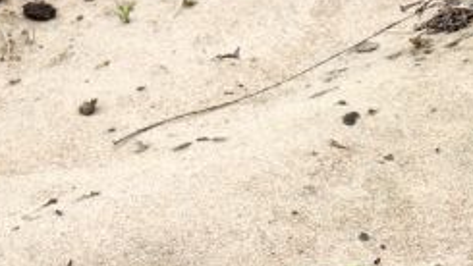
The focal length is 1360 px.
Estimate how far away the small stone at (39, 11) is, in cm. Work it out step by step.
Edges: (21, 10), (57, 10)
Real span ≈ 13.6 cm
Apparent span = 57 - 21 = 36 px
Depth = focal length · real span / apparent span = 1360 · 13.6 / 36 = 513.8 cm
